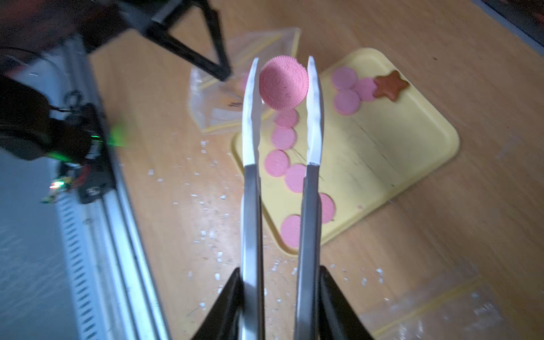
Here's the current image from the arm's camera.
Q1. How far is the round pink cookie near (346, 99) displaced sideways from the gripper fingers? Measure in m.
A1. Best guess: 0.118 m right.

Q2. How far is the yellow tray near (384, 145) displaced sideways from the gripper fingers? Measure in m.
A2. Best guess: 0.168 m right.

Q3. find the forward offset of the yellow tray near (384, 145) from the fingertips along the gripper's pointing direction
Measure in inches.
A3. 8.7 in or so.

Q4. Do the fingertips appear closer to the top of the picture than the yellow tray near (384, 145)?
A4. No.

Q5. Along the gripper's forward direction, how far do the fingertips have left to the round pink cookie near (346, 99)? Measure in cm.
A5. 27.7 cm.

